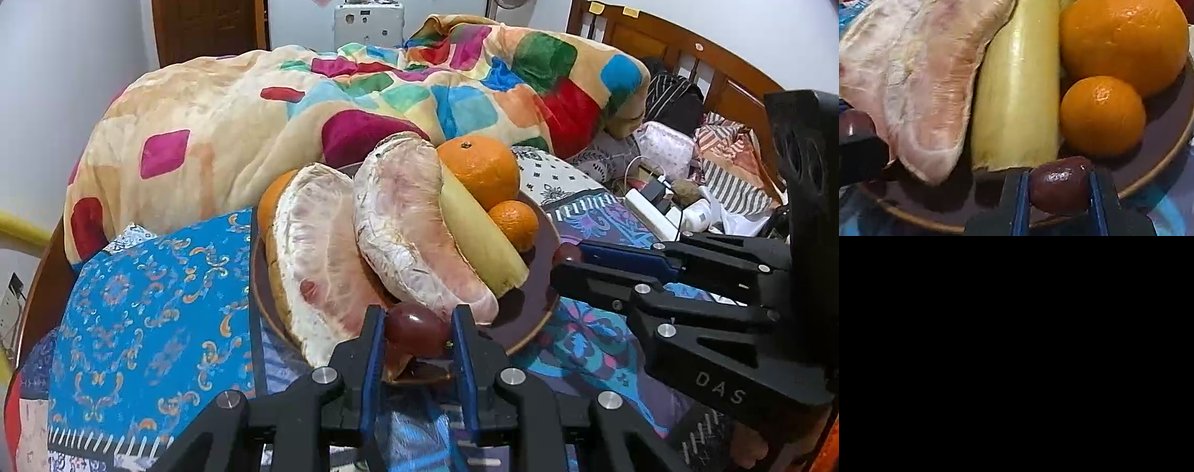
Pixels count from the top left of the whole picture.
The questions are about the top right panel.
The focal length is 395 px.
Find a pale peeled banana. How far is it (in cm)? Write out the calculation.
Position in the image: (1021, 73)
Edges: (981, 67), (1060, 68)
Apparent size = √((1060 - 981)² + (68 - 67)²) = 79 px
Actual size ≈ 3.4 cm
Depth = focal length · actual size / apparent size = 395 · 3.4 / 79 = 17.0 cm
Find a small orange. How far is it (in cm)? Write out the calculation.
Position in the image: (1104, 114)
Edges: (1060, 119), (1145, 115)
Apparent size = √((1145 - 1060)² + (119 - 115)²) = 85 px
Actual size ≈ 3.6 cm
Depth = focal length · actual size / apparent size = 395 · 3.6 / 85 = 16.7 cm
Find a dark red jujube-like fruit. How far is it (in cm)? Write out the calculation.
Position in the image: (1059, 184)
Edges: (1061, 158), (1061, 217)
Apparent size = 217 - 158 = 59 px
Actual size ≈ 1.8 cm
Depth = focal length · actual size / apparent size = 395 · 1.8 / 59 = 12.1 cm
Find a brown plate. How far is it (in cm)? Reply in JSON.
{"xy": [1168, 136], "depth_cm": 16.5}
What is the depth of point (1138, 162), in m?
0.160
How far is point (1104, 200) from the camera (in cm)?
10.2
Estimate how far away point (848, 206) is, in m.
0.175
